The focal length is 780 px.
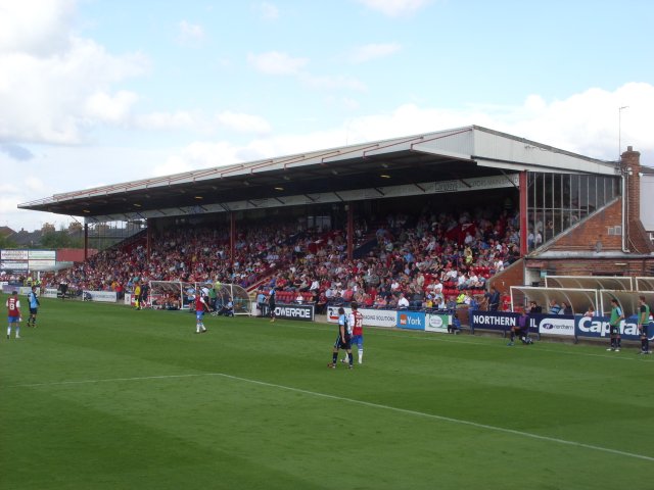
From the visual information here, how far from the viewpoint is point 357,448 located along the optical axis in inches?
480

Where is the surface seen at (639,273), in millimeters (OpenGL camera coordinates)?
(14896, -1341, -37062)

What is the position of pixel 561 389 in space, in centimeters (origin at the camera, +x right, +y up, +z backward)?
(563, -347, -1866)

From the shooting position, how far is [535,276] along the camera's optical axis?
128 feet

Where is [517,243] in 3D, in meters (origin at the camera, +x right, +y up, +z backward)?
(10.07, 0.08, -41.03)

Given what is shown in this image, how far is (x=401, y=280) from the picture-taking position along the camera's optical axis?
4253cm

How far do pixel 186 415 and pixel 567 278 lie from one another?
21.8 m

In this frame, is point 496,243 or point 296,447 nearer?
point 296,447

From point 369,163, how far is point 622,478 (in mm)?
32813

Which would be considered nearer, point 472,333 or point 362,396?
point 362,396

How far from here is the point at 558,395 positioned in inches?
699

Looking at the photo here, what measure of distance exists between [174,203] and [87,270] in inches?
674

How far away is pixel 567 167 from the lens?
4169cm

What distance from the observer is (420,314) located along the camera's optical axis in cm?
3622

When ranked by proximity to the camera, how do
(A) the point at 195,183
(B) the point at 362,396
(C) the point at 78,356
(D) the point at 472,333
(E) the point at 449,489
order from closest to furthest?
(E) the point at 449,489 → (B) the point at 362,396 → (C) the point at 78,356 → (D) the point at 472,333 → (A) the point at 195,183

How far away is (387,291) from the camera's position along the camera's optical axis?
1639 inches

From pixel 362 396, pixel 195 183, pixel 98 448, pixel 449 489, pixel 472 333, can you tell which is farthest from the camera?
pixel 195 183

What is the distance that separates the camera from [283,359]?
79.7 feet

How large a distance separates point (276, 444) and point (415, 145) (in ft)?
85.1

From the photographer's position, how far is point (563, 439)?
1299cm

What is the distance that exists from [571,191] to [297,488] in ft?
117

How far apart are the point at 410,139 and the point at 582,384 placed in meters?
22.3

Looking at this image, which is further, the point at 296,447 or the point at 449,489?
the point at 296,447
